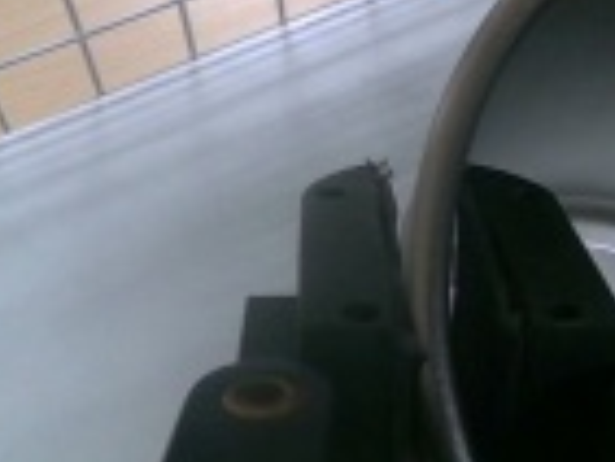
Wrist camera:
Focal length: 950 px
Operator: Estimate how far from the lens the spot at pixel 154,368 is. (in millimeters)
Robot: 194 millimeters
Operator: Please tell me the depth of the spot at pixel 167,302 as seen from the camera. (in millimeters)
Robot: 202 millimeters
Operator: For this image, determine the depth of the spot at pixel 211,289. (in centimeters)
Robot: 20.3 centimeters
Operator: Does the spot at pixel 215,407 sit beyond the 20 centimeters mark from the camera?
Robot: No
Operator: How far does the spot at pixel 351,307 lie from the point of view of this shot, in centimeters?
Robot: 8.4 centimeters
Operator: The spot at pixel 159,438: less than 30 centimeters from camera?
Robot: Yes
